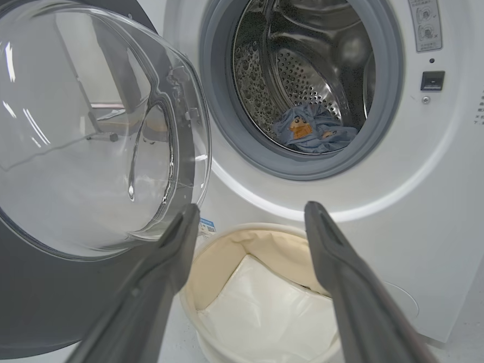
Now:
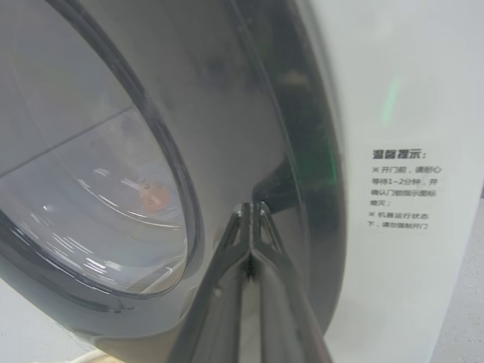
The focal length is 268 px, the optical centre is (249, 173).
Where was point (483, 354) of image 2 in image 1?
out of view
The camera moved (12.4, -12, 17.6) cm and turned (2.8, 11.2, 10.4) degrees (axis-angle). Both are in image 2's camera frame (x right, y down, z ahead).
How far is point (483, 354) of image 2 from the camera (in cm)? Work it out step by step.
In image 1: out of view, so can't triangulate
Depth by eye ≈ 43.1 cm
